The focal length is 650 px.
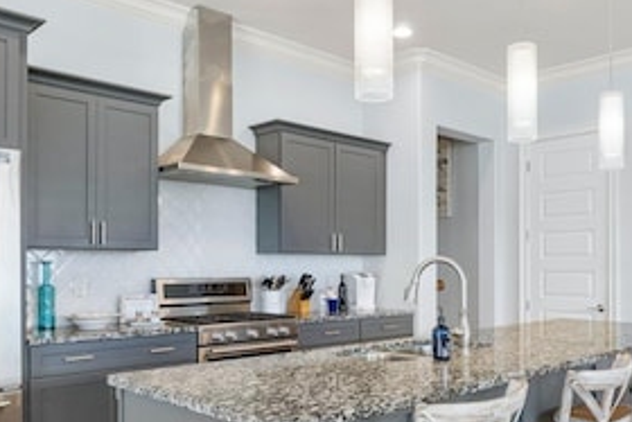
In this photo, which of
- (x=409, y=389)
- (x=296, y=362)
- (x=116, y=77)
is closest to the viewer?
(x=409, y=389)

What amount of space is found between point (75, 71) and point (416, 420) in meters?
3.45

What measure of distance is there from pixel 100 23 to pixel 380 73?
2.67 meters

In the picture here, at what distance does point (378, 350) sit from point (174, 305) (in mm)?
2073

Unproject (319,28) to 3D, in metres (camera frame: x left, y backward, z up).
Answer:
(-0.06, -4.84, 1.29)

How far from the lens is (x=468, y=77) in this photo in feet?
18.7

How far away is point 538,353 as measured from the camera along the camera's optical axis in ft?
8.17

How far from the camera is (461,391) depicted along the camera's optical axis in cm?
182

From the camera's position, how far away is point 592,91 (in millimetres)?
5418

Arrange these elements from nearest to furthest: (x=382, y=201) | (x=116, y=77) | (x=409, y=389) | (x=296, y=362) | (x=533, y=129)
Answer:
(x=409, y=389), (x=296, y=362), (x=533, y=129), (x=116, y=77), (x=382, y=201)

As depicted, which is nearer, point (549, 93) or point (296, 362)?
point (296, 362)

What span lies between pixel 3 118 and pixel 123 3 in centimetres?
139

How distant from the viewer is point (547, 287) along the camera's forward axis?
559 cm

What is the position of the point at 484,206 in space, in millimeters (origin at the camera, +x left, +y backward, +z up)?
(-1592, -5940, 31)

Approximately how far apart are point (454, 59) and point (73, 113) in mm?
3040

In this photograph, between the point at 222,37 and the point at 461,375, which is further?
the point at 222,37

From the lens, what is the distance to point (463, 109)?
18.7 ft

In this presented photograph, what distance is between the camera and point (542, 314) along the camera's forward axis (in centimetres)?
562

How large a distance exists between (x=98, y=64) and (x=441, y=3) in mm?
2207

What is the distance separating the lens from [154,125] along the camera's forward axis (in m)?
4.18

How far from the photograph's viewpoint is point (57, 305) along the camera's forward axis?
3981mm

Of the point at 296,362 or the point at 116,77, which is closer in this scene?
the point at 296,362

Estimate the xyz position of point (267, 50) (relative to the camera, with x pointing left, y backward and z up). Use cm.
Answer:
(33, -511, 119)
